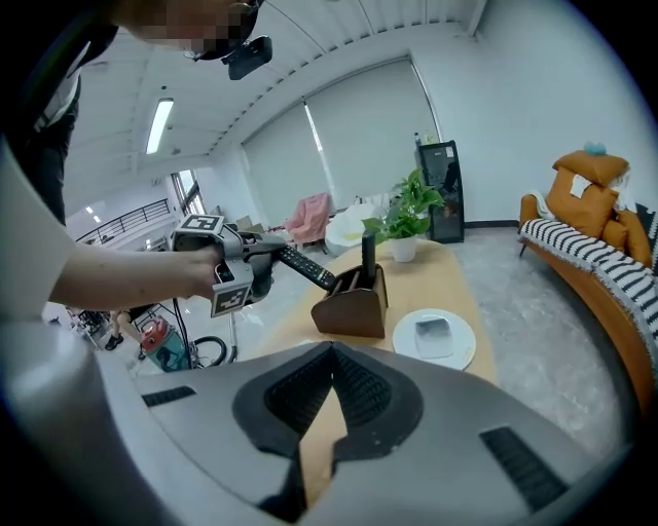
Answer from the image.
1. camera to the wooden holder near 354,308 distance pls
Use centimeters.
27.9cm
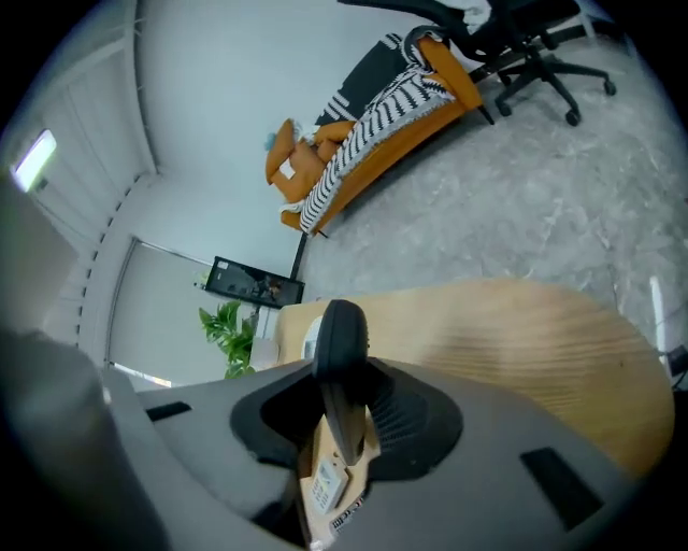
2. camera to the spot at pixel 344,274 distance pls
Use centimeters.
124.3cm
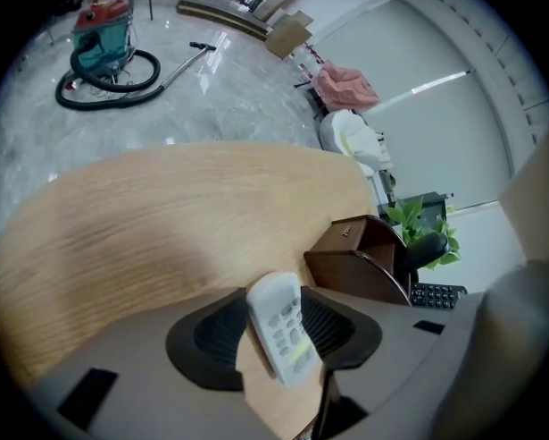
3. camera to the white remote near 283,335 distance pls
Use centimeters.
10.1cm
